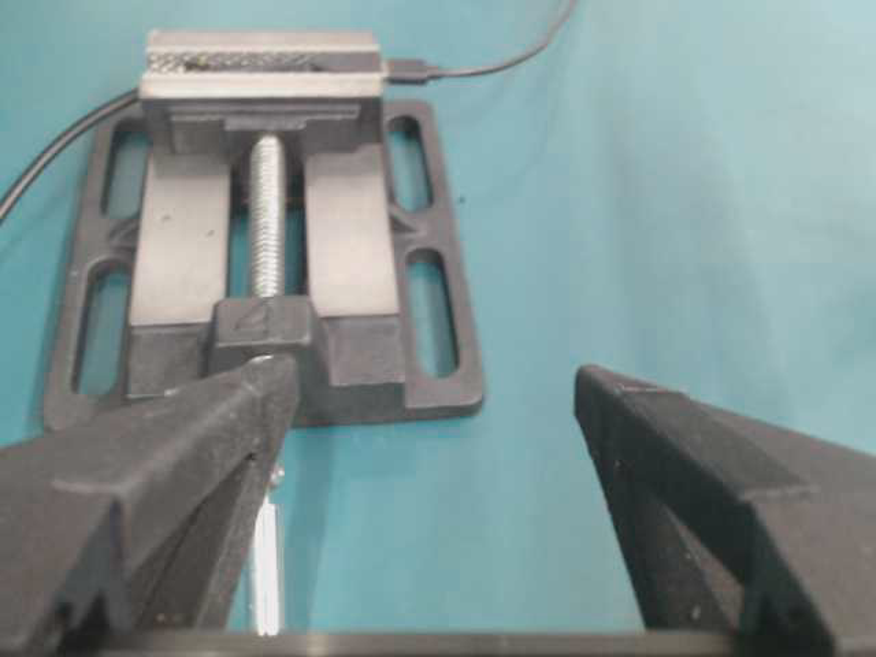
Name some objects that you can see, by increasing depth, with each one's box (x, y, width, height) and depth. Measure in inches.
1. gray metal vise: [44, 31, 439, 397]; 13.3 in
2. black cable: [0, 89, 137, 135]; 15.2 in
3. black cable: [387, 0, 191, 85]; 15.6 in

